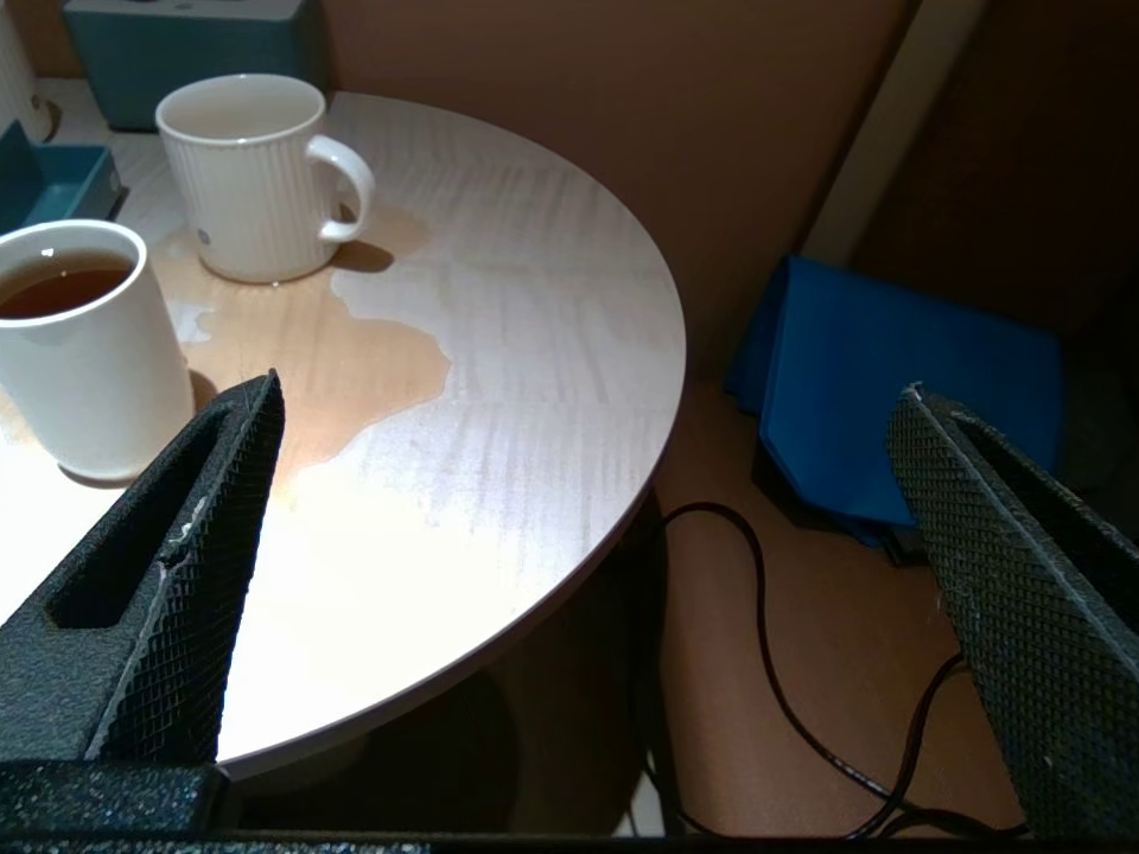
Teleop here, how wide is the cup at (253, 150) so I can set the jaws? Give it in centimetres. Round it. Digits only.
10
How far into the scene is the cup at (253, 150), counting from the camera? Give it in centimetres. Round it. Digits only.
41
